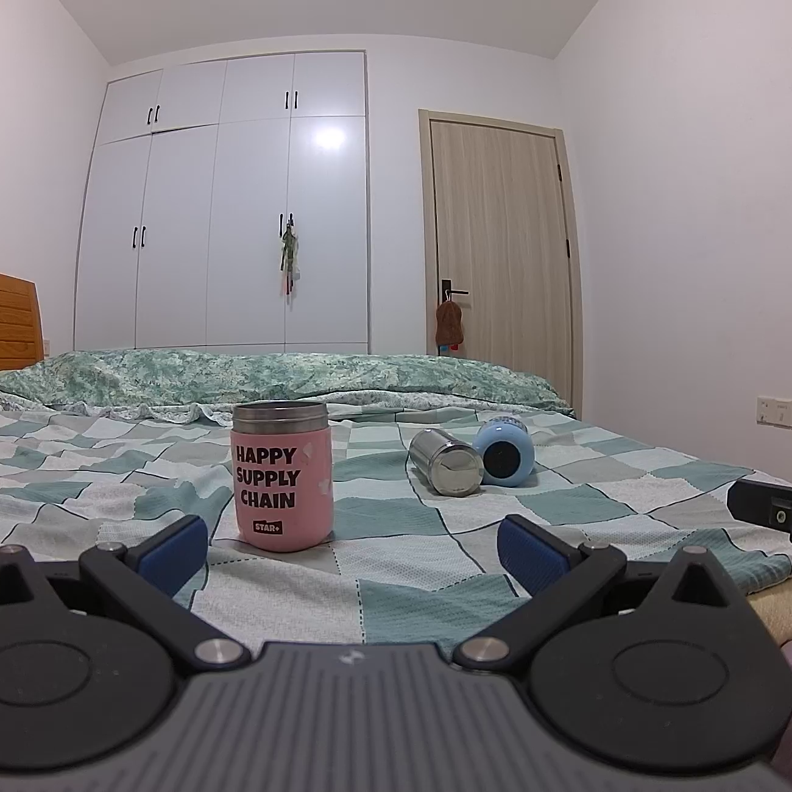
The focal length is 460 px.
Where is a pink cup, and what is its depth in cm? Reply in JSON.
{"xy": [279, 441], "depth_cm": 32.9}
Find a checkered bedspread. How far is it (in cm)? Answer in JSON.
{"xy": [408, 565], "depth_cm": 29.8}
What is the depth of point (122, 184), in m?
2.243
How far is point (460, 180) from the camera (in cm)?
229.8
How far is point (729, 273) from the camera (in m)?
1.222
